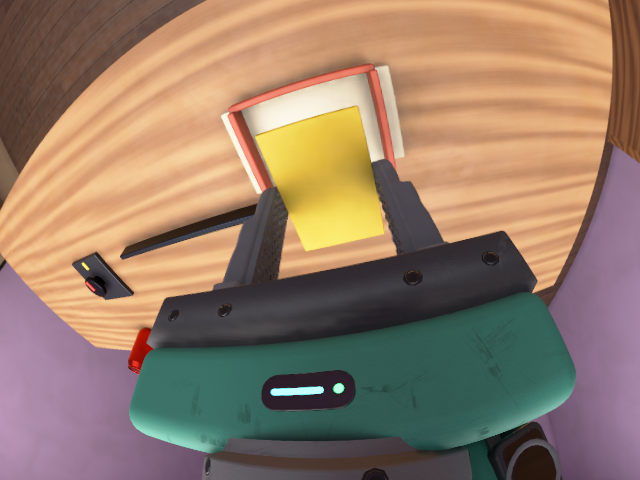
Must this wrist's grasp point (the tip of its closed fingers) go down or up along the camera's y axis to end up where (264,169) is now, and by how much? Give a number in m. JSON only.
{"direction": "up", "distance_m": 0.044}

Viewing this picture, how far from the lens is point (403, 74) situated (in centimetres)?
20.8

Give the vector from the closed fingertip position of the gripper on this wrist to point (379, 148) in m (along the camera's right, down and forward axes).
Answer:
(0.057, -0.064, 0.105)

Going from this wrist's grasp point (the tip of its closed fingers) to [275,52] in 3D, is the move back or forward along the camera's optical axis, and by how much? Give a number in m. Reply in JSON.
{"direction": "forward", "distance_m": 0.046}

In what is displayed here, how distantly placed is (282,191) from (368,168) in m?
0.050

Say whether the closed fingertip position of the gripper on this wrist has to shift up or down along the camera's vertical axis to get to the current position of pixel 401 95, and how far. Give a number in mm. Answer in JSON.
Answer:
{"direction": "up", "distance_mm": 112}

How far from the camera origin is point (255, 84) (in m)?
0.216

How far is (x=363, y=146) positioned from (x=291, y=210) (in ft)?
0.188

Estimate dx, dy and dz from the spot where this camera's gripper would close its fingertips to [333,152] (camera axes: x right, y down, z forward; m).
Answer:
(0.003, -0.016, -0.017)

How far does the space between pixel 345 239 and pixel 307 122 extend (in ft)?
0.263

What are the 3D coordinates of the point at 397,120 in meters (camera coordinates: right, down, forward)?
(0.077, -0.119, 0.234)

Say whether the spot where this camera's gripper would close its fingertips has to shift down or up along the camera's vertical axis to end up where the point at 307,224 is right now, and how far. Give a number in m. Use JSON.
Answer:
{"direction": "down", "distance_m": 0.021}

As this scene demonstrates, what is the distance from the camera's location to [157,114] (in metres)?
0.226

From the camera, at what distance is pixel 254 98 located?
0.206 meters

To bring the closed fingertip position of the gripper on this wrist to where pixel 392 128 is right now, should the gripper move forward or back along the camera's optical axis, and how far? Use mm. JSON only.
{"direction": "forward", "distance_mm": 90}

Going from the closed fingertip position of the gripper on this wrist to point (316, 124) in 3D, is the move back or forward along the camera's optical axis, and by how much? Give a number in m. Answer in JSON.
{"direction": "back", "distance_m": 0.027}

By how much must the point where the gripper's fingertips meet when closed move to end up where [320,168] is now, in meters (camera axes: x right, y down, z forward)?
(-0.004, -0.009, -0.011)

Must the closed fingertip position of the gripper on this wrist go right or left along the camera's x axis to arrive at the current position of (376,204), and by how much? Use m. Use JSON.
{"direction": "right", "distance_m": 0.029}

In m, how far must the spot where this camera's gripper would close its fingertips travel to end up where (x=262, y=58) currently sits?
0.158

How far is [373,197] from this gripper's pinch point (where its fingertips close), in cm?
2.7
